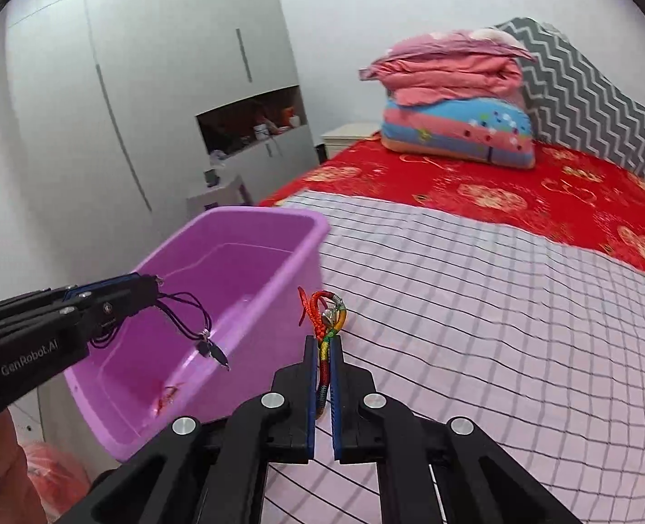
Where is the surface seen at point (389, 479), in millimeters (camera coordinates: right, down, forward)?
(15, 49, 48)

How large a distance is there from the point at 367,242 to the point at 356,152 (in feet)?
2.51

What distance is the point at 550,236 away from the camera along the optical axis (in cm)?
52.8

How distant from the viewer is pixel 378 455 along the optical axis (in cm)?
6.3

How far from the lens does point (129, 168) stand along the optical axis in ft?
4.07

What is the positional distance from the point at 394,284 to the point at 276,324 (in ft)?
0.91

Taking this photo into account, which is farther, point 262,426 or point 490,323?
point 490,323

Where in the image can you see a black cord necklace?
[192, 321]

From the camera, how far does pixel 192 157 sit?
1549 millimetres

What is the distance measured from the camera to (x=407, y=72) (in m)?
0.87

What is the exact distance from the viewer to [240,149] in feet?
6.38

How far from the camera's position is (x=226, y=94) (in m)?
1.59

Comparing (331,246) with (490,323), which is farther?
(331,246)

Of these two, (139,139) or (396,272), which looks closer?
(396,272)

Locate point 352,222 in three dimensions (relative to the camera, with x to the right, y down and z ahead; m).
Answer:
(0.077, -0.100, 0.698)

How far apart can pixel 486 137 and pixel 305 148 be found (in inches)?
70.10

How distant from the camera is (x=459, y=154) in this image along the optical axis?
93.1cm

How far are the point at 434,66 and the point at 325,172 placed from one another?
61.9 cm
